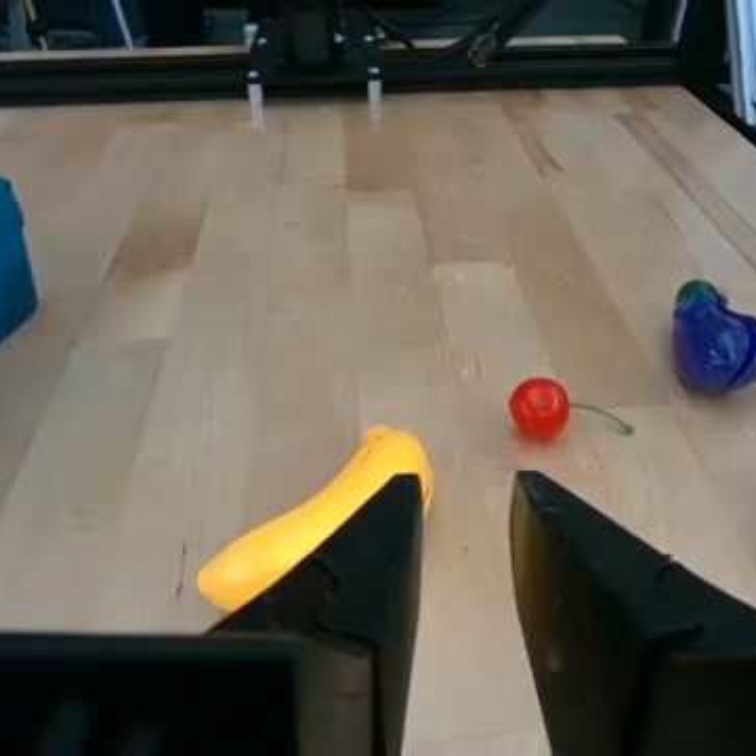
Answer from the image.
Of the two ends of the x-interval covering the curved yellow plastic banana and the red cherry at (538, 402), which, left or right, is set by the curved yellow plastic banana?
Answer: left
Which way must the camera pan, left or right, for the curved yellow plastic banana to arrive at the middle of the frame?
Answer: left
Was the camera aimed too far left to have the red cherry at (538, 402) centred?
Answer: yes
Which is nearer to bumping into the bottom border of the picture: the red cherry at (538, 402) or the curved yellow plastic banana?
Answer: the curved yellow plastic banana
